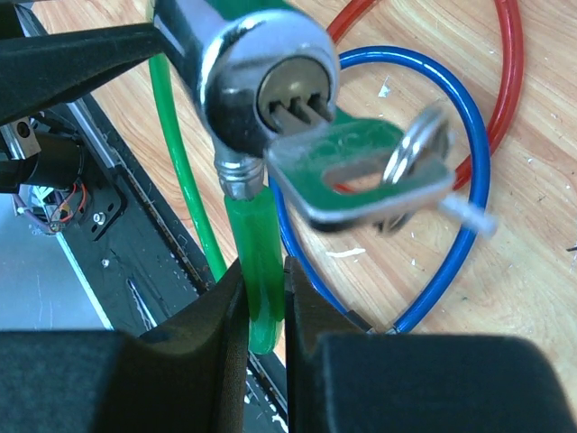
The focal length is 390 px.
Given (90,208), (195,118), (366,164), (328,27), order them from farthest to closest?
(90,208) → (195,118) → (328,27) → (366,164)

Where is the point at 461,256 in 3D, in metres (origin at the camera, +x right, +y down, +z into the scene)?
(0.120, 0.028, 0.270)

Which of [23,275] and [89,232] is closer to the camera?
[89,232]

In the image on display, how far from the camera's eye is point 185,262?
15.99 inches

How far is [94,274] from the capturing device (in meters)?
0.45

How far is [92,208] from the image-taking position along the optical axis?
0.45 metres

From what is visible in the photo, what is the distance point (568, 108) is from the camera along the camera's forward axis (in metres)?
0.26

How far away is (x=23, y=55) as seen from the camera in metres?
0.09

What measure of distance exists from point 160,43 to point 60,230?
0.45 meters

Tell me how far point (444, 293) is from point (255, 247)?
0.23 metres

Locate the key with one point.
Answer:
[359,176]

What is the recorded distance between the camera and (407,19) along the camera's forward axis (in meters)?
0.31

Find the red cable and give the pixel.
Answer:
(514, 46)

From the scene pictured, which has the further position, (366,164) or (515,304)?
(515,304)

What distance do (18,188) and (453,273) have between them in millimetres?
410

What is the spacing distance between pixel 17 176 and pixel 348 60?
33.6cm

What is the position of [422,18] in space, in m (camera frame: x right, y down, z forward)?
(0.106, -0.157, 0.306)

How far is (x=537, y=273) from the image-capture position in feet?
0.87

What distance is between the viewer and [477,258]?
0.28 meters
